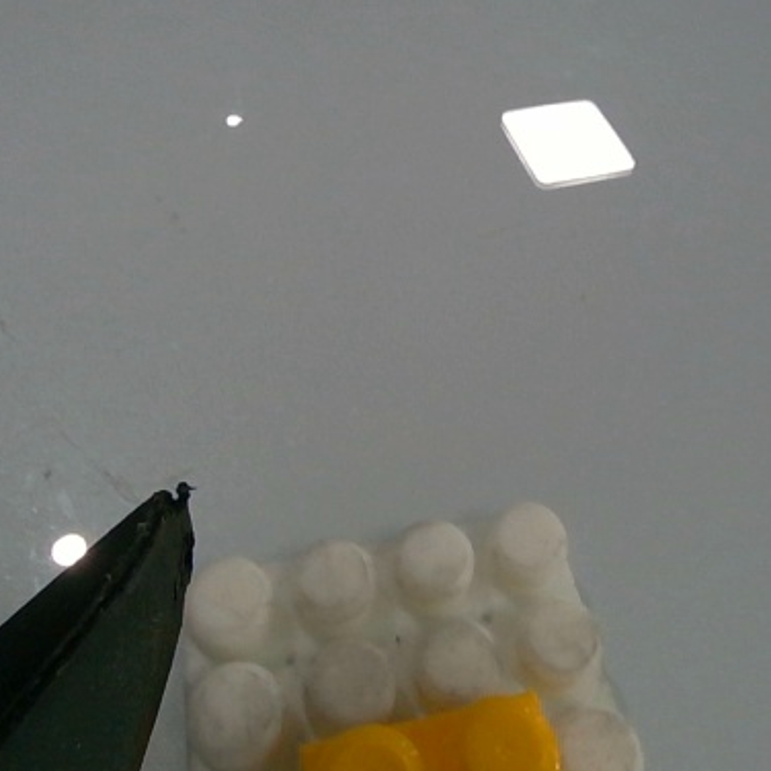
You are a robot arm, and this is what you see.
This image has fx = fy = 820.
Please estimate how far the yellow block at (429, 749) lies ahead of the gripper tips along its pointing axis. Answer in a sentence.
The forward distance from the fingertips along the gripper's pointing direction to the yellow block at (429, 749) is 0.036 m.
